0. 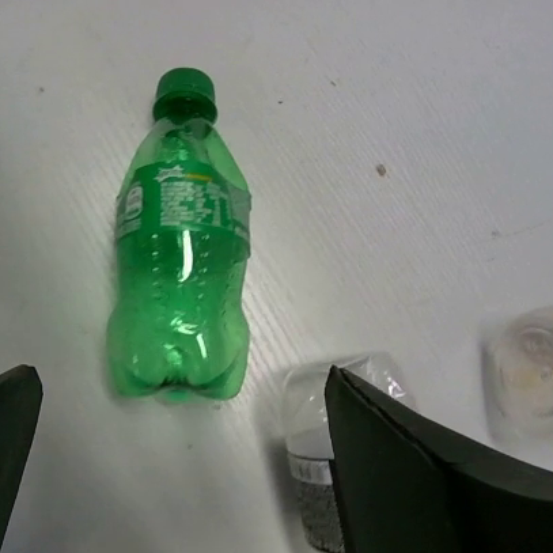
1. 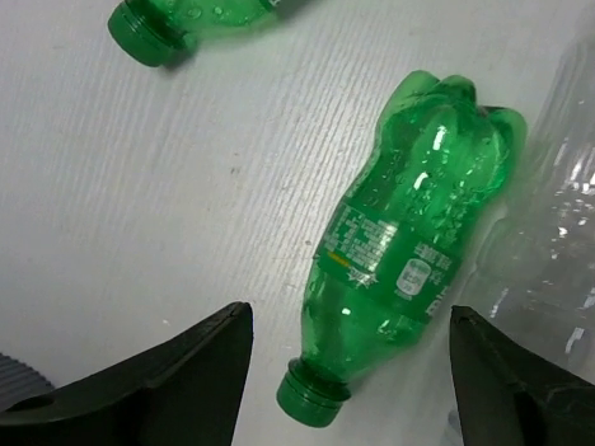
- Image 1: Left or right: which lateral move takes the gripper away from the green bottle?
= left
